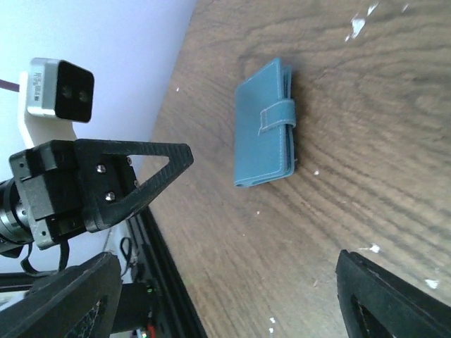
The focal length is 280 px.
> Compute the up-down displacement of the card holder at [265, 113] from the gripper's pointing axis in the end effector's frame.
Up by 1.4 cm.
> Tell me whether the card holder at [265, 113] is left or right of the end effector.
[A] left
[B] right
B
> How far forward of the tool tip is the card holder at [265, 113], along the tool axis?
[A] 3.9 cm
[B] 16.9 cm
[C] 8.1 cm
B
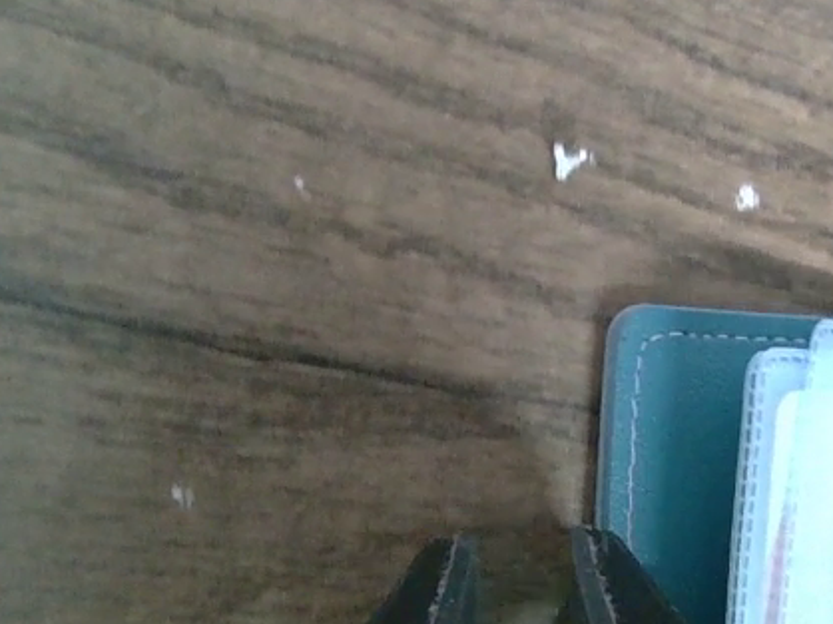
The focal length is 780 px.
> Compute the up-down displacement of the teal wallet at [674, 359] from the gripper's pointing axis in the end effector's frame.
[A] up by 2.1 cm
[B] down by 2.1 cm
A
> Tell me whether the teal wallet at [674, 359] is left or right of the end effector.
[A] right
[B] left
A
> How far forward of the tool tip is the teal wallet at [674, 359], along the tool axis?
1.8 cm.
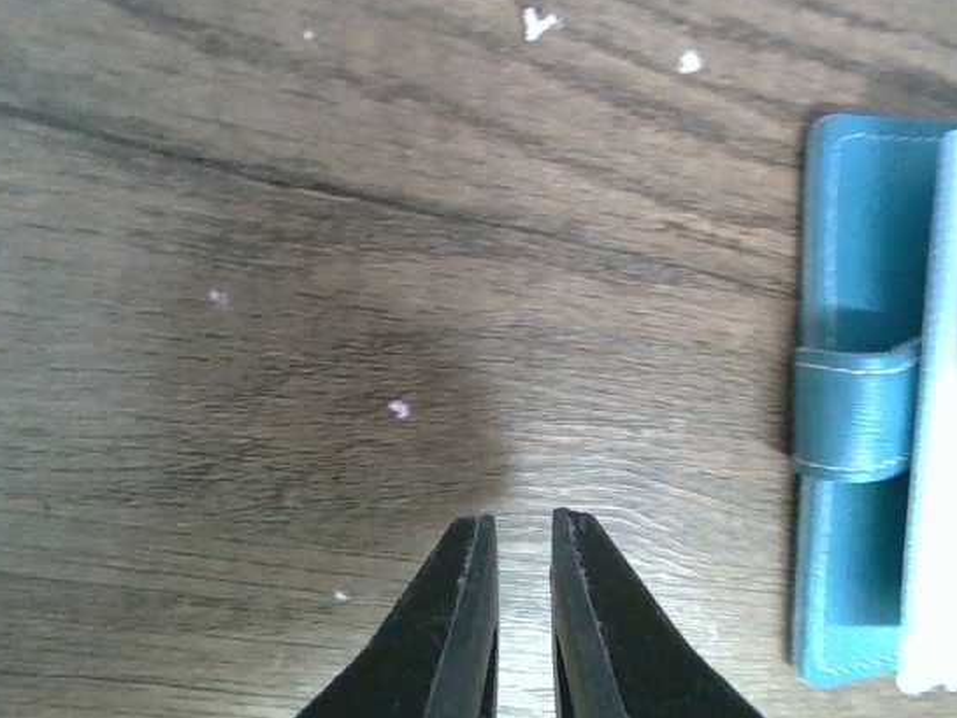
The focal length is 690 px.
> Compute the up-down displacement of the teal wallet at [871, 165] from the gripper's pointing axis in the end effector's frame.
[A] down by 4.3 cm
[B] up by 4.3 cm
B
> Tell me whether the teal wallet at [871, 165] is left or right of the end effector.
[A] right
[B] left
A
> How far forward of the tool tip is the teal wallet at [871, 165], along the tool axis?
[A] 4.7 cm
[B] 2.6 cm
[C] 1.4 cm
A
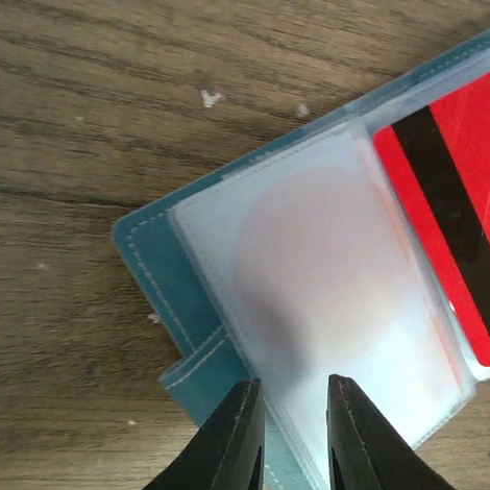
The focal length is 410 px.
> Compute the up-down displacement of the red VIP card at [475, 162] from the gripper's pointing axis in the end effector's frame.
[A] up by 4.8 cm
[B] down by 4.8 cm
A
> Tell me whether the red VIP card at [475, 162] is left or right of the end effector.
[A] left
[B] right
B
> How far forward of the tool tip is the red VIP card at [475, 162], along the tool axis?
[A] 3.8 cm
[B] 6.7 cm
A
